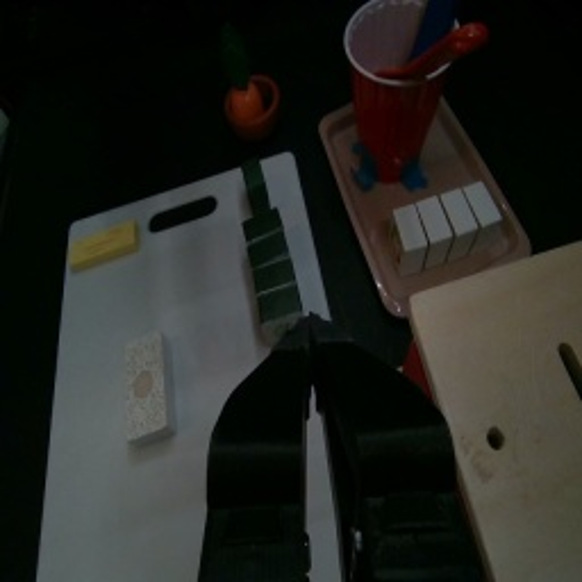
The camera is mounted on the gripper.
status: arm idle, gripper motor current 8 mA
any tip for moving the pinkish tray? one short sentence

Keep it level and move it slowly so the cup doesn't tip over.

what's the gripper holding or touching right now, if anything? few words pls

Possibly the end of the green sliced piece

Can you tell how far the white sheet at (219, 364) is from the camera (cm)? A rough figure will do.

34

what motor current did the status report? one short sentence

The gripper motor current is 8 mA.

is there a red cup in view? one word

Yes

